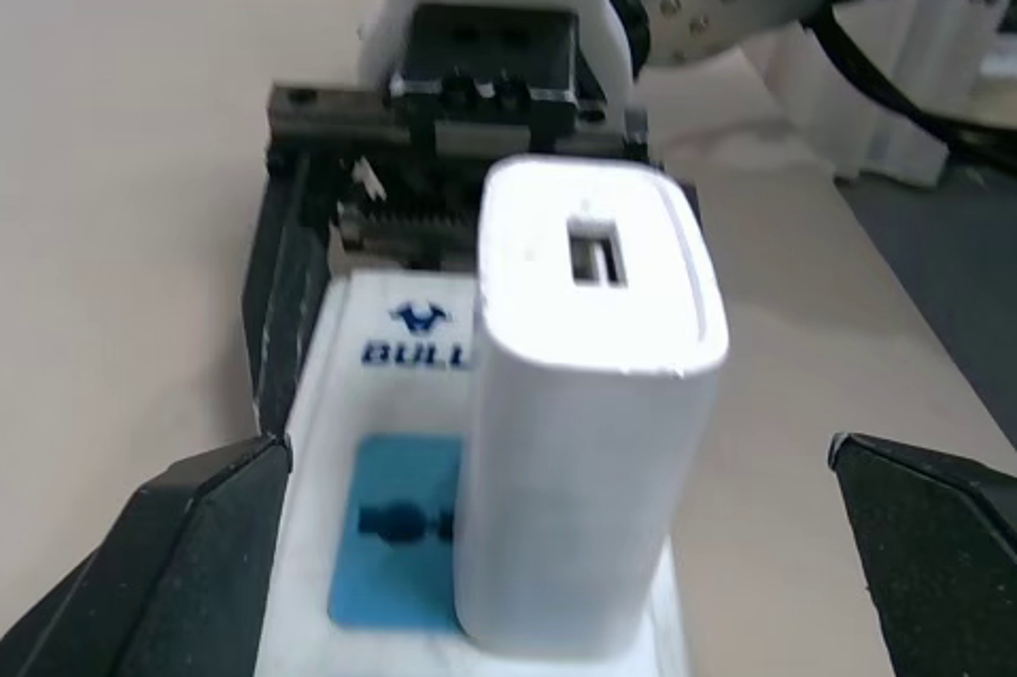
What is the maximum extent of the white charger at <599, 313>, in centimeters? 6.4 cm
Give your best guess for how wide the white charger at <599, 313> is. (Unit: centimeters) 2.4 cm
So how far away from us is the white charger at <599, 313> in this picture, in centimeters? 8.6 cm
